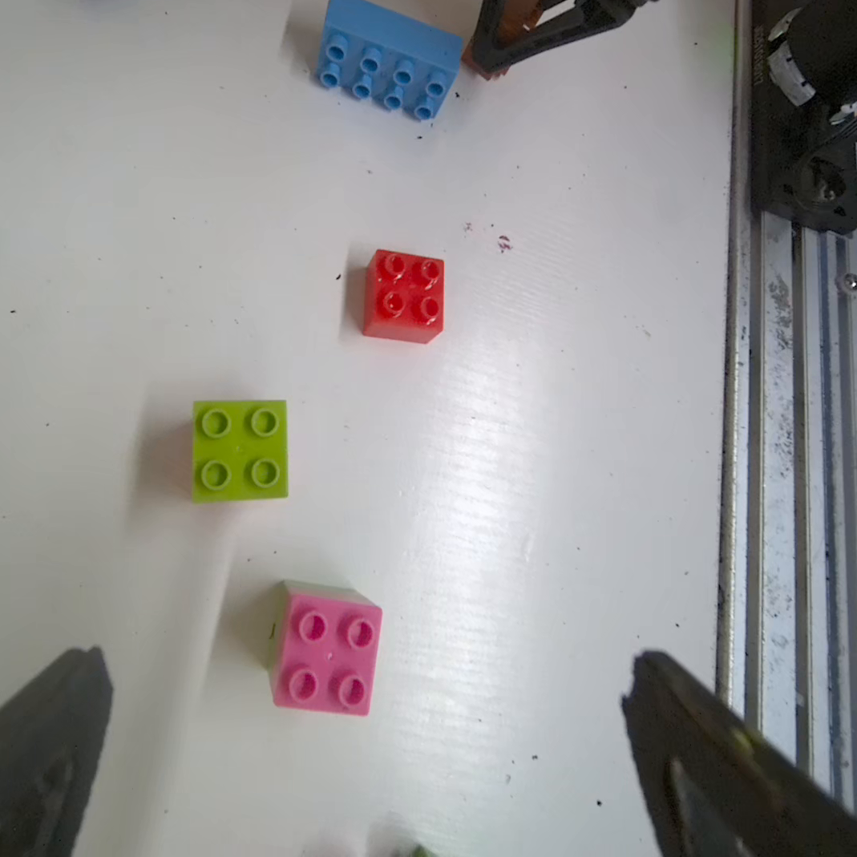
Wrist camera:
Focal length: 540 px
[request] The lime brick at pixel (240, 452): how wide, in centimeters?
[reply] The lime brick at pixel (240, 452) is roughly 3.1 cm across.
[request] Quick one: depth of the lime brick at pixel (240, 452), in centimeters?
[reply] The lime brick at pixel (240, 452) appears at a camera distance of 18.1 cm.
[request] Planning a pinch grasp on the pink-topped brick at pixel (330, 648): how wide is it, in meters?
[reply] In reality, the pink-topped brick at pixel (330, 648) is 0.034 m wide.
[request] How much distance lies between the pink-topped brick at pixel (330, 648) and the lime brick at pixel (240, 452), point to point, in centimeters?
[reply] Measured in 3D, the distance from the pink-topped brick at pixel (330, 648) to the lime brick at pixel (240, 452) is 6.7 cm.
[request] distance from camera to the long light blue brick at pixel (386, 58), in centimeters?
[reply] The depth of the long light blue brick at pixel (386, 58) is 24.4 cm.
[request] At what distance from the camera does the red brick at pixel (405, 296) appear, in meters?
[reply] From the lens, the red brick at pixel (405, 296) is about 0.227 m away.
